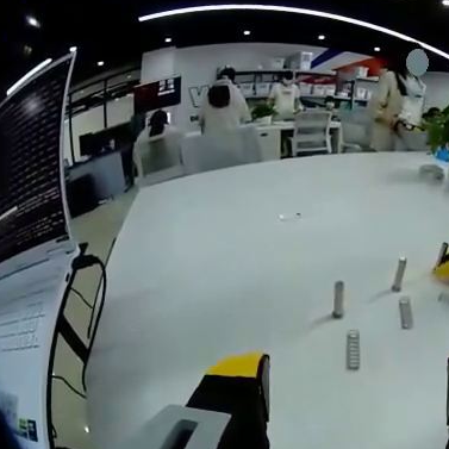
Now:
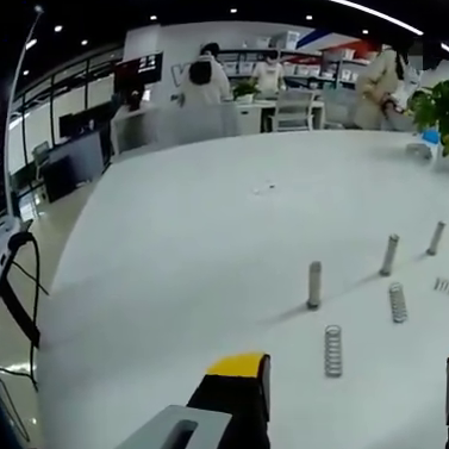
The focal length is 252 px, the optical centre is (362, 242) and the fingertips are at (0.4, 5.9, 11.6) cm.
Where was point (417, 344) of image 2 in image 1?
[422, 347]
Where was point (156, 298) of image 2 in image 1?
[200, 311]
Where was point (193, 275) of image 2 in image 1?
[232, 292]
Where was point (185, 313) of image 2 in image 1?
[227, 324]
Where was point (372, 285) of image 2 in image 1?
[385, 299]
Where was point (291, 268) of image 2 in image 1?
[314, 284]
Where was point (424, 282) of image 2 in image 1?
[430, 296]
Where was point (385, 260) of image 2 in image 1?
[396, 278]
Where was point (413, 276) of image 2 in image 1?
[420, 291]
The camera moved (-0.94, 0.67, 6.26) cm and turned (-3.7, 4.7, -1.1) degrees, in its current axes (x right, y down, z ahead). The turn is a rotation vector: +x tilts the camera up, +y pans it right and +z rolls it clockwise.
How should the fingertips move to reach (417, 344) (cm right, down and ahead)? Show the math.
Same point in image 1: (422, 347)
Lens distortion: large, but it has little effect on this depth
Without the rotation = (422, 347) rotated by (3.7, -4.7, 1.1) degrees = (398, 328)
Disparity in x = 398 − 417 = -19 px
Pixels from centre = 398 − 362 = 36 px
Depth = (focal length × move right − pixels from centre × move ahead) / disparity = (252 × (-0.94) − 36 × 6.26) / (-19) = (-236.88 − 225.36) / (-19) = -462.24 / (-19) = 24.3 cm
Right of the camera ≈ 5.7 cm
Down from the camera ≈ 10.6 cm
From the fingertips = (right, down, depth) − fingertips = (5.7, 10.6, 24.3) − (0.4, 5.9, 11.6) = (5.3, 4.7, 12.7) cm
Between the fingers? no
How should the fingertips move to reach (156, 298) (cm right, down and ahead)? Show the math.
Same point in image 1: (200, 311)
Lens distortion: too large to triangulate
Depth ≈ 22.0 cm
Right of the camera ≈ -24.5 cm
Down from the camera ≈ 6.6 cm
From the fingertips = (right, down, depth) − fingertips = (-24.5, 6.6, 22.0) − (0.4, 5.9, 11.6) = (-24.9, 0.7, 10.4) cm
Between the fingers? no
